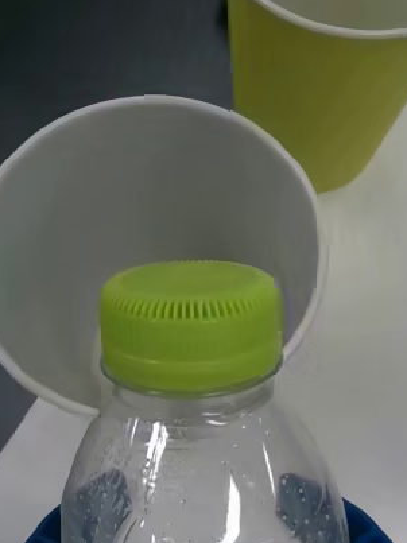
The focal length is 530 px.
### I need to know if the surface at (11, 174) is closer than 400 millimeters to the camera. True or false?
True.

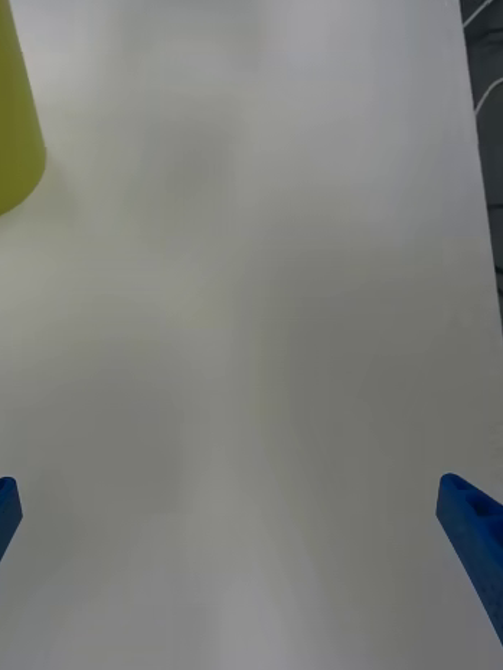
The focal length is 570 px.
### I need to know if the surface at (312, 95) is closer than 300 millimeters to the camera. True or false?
False.

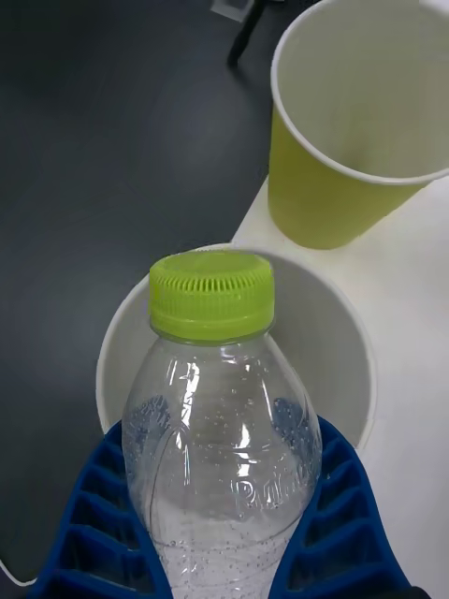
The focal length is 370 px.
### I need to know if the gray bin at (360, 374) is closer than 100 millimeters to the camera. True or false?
False.

